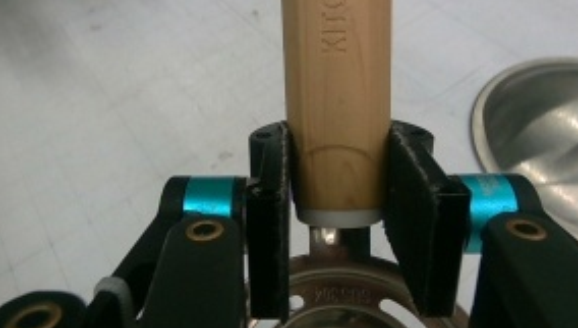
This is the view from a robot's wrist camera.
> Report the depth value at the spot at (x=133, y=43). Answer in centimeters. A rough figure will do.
approximately 35 cm
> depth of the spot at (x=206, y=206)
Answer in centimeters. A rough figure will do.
approximately 8 cm
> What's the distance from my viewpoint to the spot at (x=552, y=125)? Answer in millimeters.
approximately 267 mm
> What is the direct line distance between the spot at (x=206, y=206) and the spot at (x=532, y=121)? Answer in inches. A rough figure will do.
approximately 10 in
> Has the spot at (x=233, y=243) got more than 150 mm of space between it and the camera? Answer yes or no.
no
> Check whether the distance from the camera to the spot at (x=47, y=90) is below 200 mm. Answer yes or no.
no
